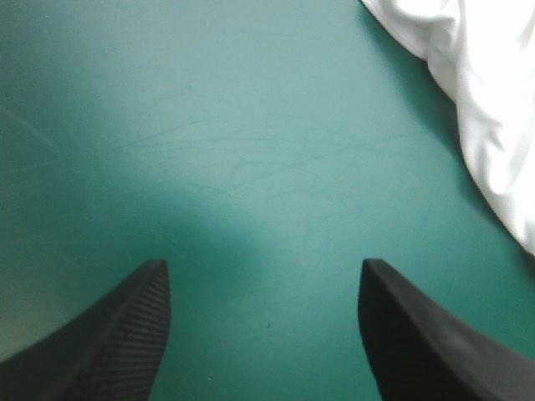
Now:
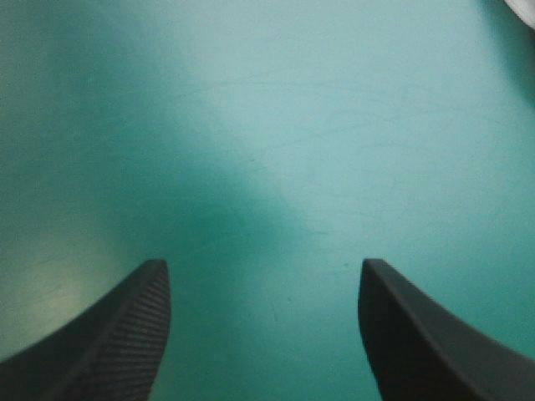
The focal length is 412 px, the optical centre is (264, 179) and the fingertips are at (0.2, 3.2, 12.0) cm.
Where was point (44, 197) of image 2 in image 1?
out of view
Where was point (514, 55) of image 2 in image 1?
[413, 88]
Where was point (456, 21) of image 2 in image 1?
[348, 61]
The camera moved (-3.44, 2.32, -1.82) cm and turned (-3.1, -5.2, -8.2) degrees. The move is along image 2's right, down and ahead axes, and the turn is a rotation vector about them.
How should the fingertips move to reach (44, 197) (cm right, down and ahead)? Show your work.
Match in image 1: out of view, so can't triangulate
Depth ≈ 23.5 cm
Right of the camera ≈ -12.4 cm
Down from the camera ≈ 1.0 cm
From the fingertips = (right, down, depth) - fingertips = (-12.4, 1.0, 23.5) - (0.2, 3.2, 12.0) = (-12.6, -2.2, 11.5) cm
Between the fingers? no
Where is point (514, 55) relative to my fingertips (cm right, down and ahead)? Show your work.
Match in image 1: (413, 88)
Lens distortion: small
With the camera's turn undone = (413, 88) rotated by (3.1, 5.2, 8.2) degrees = (473, 86)
Parallax in x = 473 - 514 = -41 px
Pixels from centre = 473 - 264 = 209 px
Depth = (focal length * move right - pixels from centre * move ahead) / parallax = (412 * (-3.44) - 209 * (-1.82)) / (-41) = (-1417.28 - (-380.38)) / (-41) = -1036.9 / (-41) = 25.3 cm
Right of the camera ≈ 15.1 cm
Down from the camera ≈ -7.6 cm
From the fingertips = (right, down, depth) - fingertips = (15.1, -7.6, 25.3) - (0.2, 3.2, 12.0) = (14.9, -10.8, 13.3) cm
Between the fingers? no
